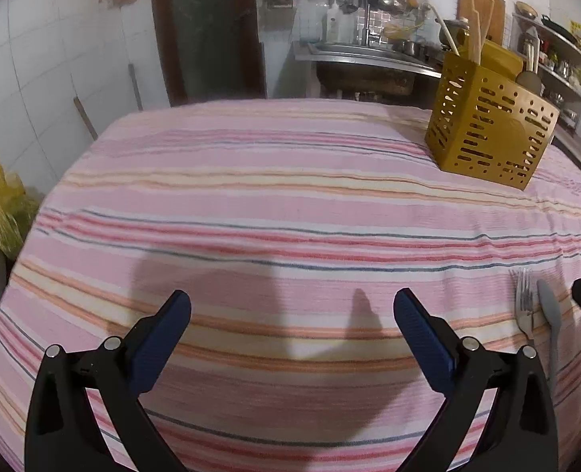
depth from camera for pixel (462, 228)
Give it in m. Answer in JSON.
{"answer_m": 0.173}
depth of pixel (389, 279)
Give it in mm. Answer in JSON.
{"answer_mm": 149}
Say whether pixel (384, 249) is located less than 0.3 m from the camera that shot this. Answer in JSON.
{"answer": true}
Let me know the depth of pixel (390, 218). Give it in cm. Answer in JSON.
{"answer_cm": 18.2}
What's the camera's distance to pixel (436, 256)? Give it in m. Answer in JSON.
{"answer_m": 0.158}
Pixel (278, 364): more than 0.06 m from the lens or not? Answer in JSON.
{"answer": true}
